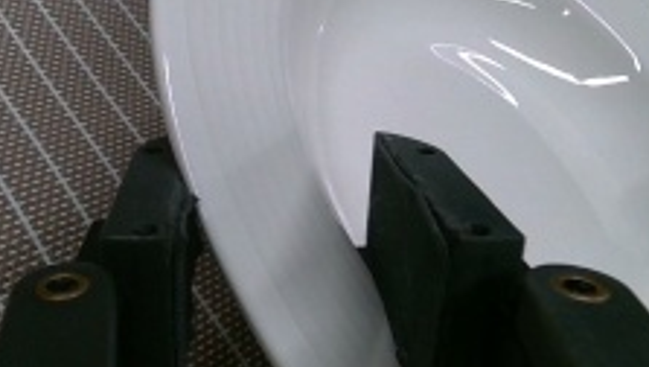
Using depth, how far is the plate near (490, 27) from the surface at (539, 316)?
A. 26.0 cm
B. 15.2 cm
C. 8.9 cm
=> B.
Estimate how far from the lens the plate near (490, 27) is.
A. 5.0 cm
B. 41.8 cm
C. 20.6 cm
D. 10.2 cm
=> C.
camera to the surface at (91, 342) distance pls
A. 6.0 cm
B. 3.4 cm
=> A.
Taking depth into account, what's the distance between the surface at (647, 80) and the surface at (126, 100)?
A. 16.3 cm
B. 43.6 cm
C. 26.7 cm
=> A.
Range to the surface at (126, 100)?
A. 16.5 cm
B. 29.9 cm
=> A.
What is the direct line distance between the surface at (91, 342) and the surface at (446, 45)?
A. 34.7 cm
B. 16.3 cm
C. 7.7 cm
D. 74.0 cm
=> B.
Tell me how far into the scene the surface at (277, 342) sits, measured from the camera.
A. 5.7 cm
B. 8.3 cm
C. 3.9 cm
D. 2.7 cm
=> B.
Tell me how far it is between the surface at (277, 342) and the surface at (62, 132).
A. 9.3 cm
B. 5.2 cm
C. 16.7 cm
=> A.
